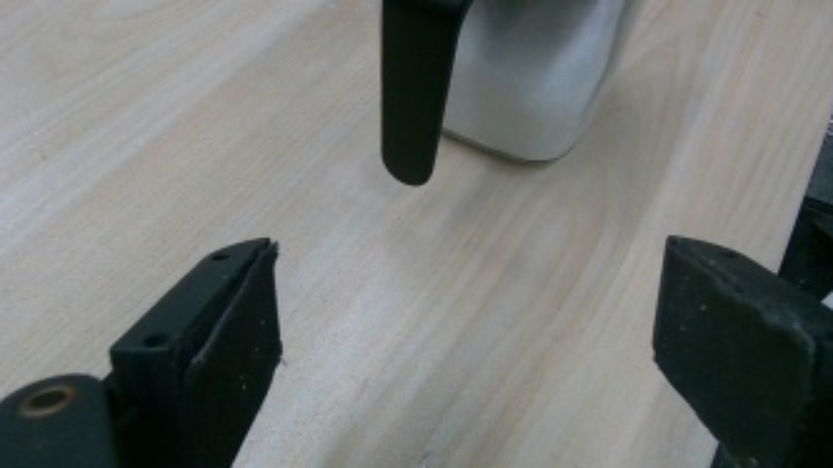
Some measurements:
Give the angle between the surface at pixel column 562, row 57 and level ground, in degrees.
88 degrees
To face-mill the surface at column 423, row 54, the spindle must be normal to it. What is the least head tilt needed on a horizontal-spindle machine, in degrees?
9 degrees
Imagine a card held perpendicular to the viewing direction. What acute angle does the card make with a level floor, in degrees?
32 degrees
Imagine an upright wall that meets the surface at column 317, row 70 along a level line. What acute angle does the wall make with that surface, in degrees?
90 degrees
